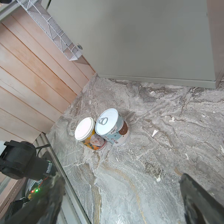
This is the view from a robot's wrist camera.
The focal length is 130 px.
Q1. please estimate depth for the spot at 177,137
Tell me briefly.
A1. Depth: 250 mm.

Q2. Give me the range from the camera to the white-lidded can located at 85,131. Tell me briefly.
A2. Approximately 332 mm.

Q3. What distance is there between the white-lidded can located at 85,131 and the pull-tab can located at 111,126? Answer in a sentence.
A3. That's roughly 76 mm.

Q4. Estimate how far the spot at 203,116 lies from the spot at 193,39 in the physical scene. Answer in a sentence.
A4. It's about 139 mm.

Q5. Please report how much more distance separates the camera from the pull-tab can located at 111,126 than from the spot at 193,39. Tell me briefly.
A5. Approximately 91 mm.

Q6. Which one's further back, the spot at 122,83 or the spot at 179,32? Tell me briefly.
A6. The spot at 122,83.

